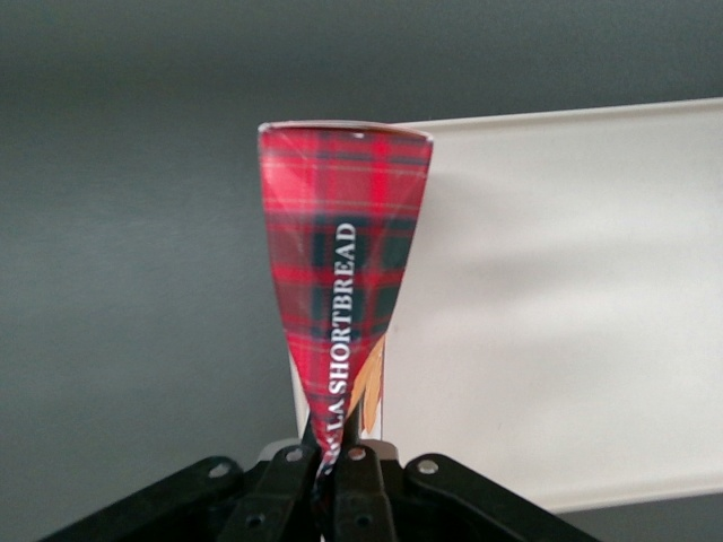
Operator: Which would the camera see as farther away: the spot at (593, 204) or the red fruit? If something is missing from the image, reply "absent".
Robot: absent
Operator: What's the depth to the spot at (627, 241) in cm?
Robot: About 28.6cm.
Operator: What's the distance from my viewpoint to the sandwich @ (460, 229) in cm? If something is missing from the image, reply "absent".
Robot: absent
Operator: Find the cream-white tray and give the pixel. If something is missing from the image, reply "absent".
Robot: (564, 304)
Operator: Point to the red cookie box. If something is missing from the image, reply "absent".
Robot: (345, 261)
